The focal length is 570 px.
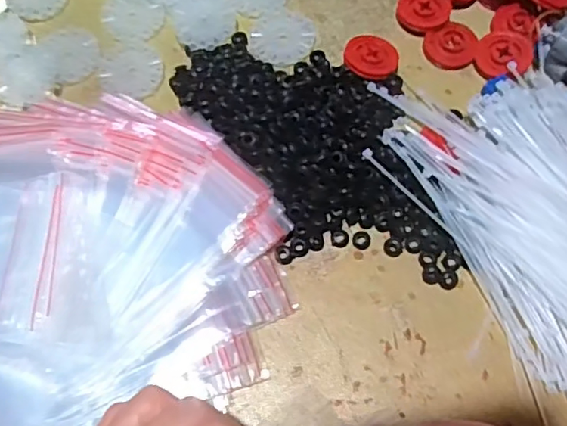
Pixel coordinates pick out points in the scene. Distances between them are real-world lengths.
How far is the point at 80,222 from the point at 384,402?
0.601ft

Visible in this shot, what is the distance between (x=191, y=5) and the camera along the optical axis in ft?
1.194

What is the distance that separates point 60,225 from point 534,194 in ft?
0.827

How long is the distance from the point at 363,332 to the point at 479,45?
18.9 cm

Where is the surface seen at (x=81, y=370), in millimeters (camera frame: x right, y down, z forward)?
(-100, 78, 274)

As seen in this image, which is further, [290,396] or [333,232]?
[333,232]

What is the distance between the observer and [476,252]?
301 millimetres

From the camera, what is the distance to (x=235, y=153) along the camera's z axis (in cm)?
31.6

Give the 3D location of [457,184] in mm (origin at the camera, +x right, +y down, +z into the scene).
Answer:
(93, -15, 310)

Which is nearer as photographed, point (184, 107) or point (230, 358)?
point (230, 358)

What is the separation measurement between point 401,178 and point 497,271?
6.9cm

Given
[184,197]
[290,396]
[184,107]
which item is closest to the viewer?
[290,396]

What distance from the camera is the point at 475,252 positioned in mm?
301

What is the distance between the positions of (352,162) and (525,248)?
0.328ft

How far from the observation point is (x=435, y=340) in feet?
0.955

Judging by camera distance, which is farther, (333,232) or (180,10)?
(180,10)

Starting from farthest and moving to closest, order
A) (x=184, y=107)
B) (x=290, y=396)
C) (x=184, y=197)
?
(x=184, y=107) > (x=184, y=197) > (x=290, y=396)

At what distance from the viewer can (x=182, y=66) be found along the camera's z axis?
1.160ft

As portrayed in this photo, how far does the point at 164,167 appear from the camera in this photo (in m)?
0.312

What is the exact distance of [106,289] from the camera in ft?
0.950

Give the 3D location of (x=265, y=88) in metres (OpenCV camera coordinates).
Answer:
(-0.011, -0.072, 0.339)

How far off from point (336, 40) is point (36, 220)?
0.209 m

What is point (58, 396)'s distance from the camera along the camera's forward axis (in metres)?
0.269
